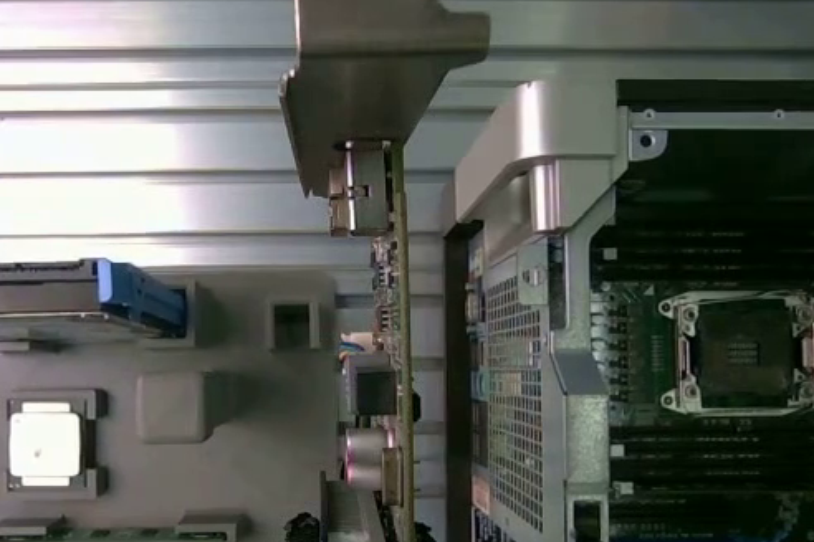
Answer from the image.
The CPU socket at x=745, y=342 less wide than 10 cm?
1: Yes 2: No
1
